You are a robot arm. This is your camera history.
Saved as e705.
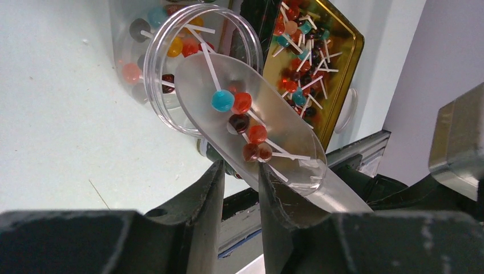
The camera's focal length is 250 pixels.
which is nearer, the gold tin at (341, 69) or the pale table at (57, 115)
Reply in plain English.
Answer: In the depth comparison of the gold tin at (341, 69) and the pale table at (57, 115), the closer one is the pale table.
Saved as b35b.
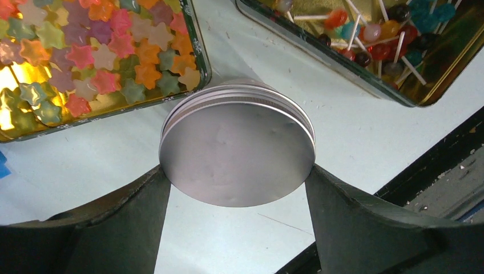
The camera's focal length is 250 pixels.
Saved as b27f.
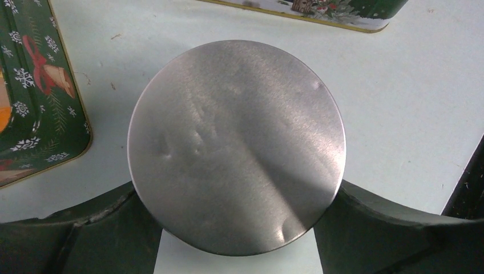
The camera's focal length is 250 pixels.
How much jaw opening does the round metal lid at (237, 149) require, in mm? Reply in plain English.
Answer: For the round metal lid at (237, 149), the width is 79 millimeters.
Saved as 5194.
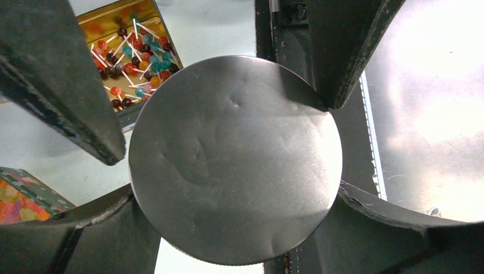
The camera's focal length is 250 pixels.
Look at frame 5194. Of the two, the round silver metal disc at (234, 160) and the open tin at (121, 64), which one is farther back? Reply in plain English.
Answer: Measured from the camera, the farther of the round silver metal disc at (234, 160) and the open tin at (121, 64) is the open tin.
